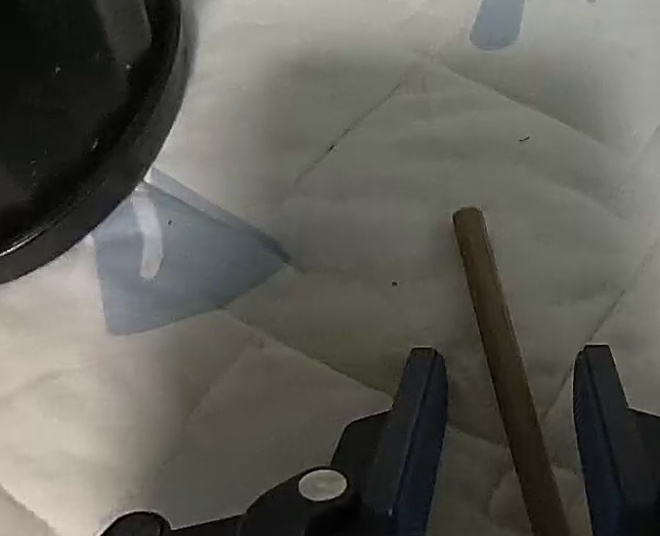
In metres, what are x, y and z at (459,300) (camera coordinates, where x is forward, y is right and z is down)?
(0.136, 0.028, 0.007)

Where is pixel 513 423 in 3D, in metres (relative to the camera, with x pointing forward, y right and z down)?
(0.122, 0.036, 0.032)

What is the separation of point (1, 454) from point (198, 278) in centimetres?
6.4

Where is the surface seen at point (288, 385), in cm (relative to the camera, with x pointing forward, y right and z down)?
(13.1, -0.9, 2.4)

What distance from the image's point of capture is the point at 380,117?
0.500 ft

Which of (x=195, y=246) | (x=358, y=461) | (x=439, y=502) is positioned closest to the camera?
(x=358, y=461)

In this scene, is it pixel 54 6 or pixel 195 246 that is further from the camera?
pixel 195 246

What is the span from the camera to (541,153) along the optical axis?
148 millimetres

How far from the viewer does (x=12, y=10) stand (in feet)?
0.304

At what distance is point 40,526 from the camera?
0.121 meters

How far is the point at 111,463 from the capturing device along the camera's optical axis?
0.125 meters

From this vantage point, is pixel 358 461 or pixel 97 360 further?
pixel 97 360

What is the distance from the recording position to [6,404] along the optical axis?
0.427 ft

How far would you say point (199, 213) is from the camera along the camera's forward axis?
0.145m

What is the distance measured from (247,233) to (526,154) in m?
0.070

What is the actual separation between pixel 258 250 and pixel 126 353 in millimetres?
38

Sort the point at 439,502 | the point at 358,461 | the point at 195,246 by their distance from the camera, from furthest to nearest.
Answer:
the point at 195,246
the point at 439,502
the point at 358,461

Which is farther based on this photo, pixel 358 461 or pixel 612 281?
pixel 612 281

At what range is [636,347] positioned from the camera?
0.129 meters

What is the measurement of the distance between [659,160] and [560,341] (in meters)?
0.059

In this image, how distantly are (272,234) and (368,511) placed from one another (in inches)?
2.98

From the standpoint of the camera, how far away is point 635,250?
13.8cm

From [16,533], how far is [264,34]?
0.138 metres
